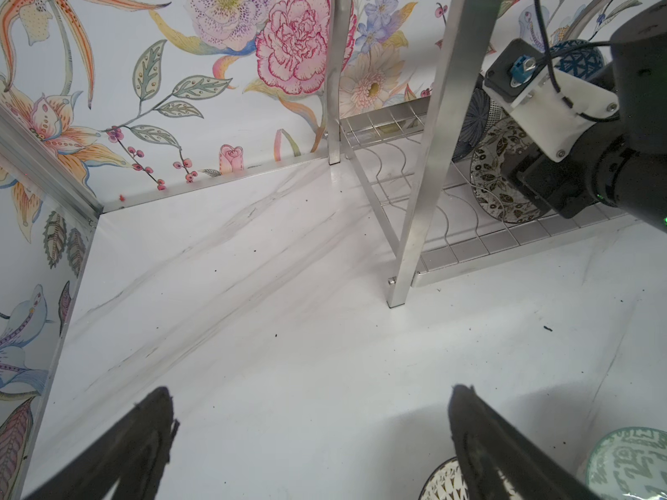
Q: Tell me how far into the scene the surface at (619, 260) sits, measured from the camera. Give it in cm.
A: About 37.6 centimetres
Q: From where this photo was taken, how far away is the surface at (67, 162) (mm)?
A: About 429 millimetres
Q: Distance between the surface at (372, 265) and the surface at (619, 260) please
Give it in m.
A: About 0.300 metres
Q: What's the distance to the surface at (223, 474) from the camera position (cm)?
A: About 27.3 centimetres
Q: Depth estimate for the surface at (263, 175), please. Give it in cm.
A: About 49.3 centimetres
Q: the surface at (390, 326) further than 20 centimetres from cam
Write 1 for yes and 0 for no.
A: 1
